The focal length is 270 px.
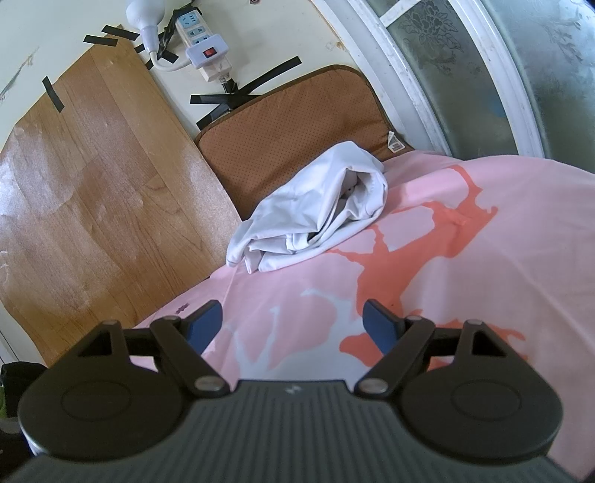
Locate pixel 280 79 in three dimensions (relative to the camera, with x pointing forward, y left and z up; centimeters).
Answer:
(45.9, 3.1, 29.0)

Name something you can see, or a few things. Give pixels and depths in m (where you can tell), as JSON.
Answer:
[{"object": "power strip", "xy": [203, 41], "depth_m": 0.363}, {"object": "brown cushion", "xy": [290, 123], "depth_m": 0.463}, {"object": "frosted window", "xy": [481, 68]}, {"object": "pink sheet", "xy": [483, 260]}]

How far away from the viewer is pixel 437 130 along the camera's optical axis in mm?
425

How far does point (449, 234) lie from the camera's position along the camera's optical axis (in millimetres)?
168

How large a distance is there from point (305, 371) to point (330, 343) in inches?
0.89

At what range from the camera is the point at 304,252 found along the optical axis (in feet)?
0.96

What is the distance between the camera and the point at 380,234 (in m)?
0.23

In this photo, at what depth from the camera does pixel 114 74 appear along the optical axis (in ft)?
1.29

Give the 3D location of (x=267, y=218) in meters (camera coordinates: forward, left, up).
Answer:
(0.334, 0.035, 0.018)

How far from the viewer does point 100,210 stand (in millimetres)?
453

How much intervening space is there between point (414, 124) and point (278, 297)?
419mm

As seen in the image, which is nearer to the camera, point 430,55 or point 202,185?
point 430,55

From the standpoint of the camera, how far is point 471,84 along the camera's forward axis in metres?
0.30

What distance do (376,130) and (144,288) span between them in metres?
0.56

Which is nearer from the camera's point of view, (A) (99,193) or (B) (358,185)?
(B) (358,185)

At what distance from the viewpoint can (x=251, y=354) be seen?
18.3 centimetres

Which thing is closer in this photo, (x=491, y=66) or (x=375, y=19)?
(x=491, y=66)

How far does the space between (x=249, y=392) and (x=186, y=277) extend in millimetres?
497
